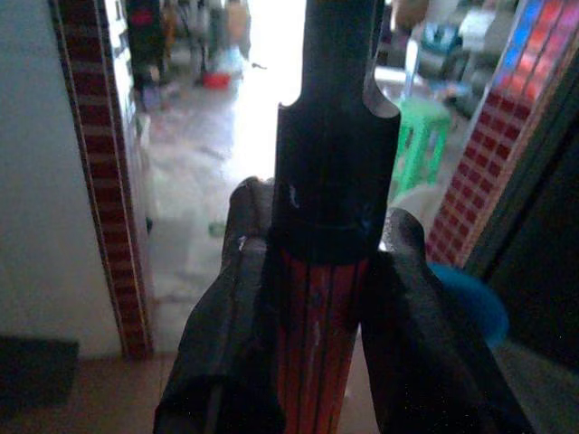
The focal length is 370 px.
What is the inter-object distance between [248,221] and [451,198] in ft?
3.818

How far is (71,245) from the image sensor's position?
0.752 m

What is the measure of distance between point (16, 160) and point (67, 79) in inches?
7.25

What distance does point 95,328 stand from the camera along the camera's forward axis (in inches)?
35.55

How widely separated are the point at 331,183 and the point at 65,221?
79.1 centimetres

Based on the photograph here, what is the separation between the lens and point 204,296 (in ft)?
0.225

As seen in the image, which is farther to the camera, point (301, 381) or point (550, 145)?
point (550, 145)

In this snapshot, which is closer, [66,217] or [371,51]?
[371,51]

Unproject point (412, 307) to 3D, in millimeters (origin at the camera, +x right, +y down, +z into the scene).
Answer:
(21, 16, 65)

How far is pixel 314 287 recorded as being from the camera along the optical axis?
0.258 feet

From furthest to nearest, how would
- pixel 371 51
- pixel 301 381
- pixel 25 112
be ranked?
1. pixel 25 112
2. pixel 301 381
3. pixel 371 51

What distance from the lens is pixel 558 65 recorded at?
802 mm

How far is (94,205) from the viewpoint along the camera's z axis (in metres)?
0.702

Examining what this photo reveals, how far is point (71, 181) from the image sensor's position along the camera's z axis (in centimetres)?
67.0

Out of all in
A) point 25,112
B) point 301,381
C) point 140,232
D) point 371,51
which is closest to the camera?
point 371,51

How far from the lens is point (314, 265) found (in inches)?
2.98

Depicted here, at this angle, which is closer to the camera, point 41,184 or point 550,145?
point 41,184

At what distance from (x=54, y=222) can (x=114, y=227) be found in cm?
10.9

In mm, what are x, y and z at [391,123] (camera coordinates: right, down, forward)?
(17, -16, 66)

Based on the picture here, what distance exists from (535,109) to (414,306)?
3.250 feet

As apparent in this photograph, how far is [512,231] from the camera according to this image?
1.032 m

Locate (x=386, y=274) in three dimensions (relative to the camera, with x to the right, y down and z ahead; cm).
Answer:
(1.9, 1.2, 7.6)

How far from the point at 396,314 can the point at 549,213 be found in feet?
3.612
